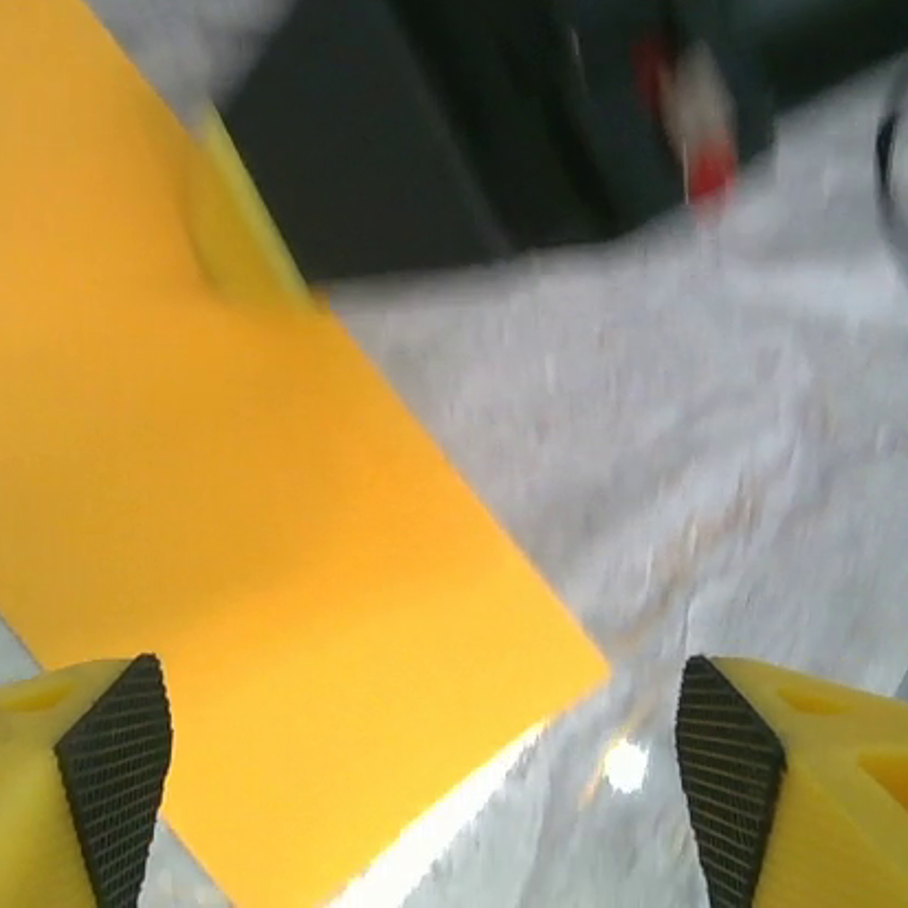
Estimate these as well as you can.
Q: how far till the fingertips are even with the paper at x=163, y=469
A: 9.8 centimeters.
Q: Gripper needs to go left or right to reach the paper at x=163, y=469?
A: Left.
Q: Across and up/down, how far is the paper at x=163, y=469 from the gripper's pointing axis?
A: Left by 5.8 centimeters, then down by 3.0 centimeters.
